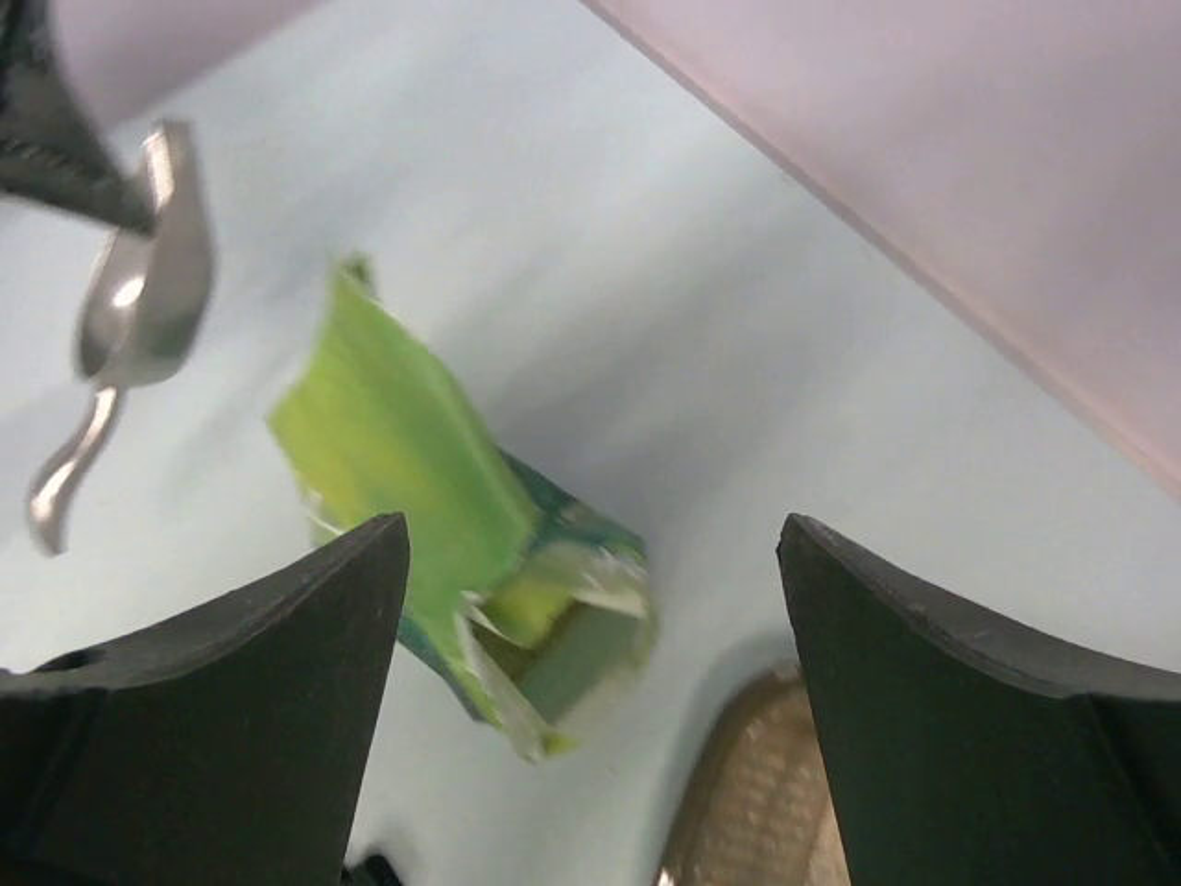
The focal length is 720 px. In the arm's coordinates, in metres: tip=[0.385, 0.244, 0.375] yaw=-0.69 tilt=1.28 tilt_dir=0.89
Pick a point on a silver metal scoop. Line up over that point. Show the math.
Silver metal scoop: at (154, 281)
Where the gripper would land: (600, 638)
Offset right in the picture ≈ -0.219 m
Offset up in the picture ≈ 0.168 m
Picture right, in the arm's axes = (cos(yaw), sin(yaw)) = (cos(-0.69), sin(-0.69)) = (0.771, -0.637)
Picture up, in the arm's axes = (-sin(yaw), cos(yaw)) = (0.637, 0.771)
Move = offset right × picture right + offset up × picture up = -0.219 × (0.771, -0.637) + 0.168 × (0.637, 0.771) = (-0.062, 0.269) m
Target = tip + move = (0.385, 0.244) + (-0.062, 0.269) = (0.323, 0.513) m
Length of the move = √((-0.062)² + 0.269²) = 0.276 m
Lined up before moving (within 0.02 m)? 0.276 ≥ 0.02, so no
